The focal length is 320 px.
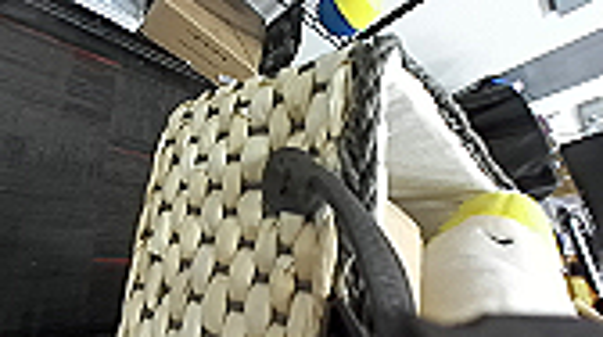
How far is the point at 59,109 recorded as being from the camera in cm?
83.4

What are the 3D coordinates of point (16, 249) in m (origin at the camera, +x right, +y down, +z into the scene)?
(-0.605, 0.155, 0.687)

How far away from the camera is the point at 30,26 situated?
84.7cm

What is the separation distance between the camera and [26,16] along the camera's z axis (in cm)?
84.9

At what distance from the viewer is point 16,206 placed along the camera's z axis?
2.332ft

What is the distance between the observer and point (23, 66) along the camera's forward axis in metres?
0.803

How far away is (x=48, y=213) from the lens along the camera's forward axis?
0.749 m

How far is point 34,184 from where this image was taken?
0.747 meters

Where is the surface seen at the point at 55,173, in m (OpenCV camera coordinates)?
(-0.593, -0.009, 0.785)

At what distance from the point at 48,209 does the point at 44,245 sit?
0.084 meters

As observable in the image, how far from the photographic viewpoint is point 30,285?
68.5 cm

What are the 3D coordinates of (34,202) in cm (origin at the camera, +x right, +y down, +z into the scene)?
(-60.5, 5.8, 73.5)

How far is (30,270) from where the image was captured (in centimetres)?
69.3
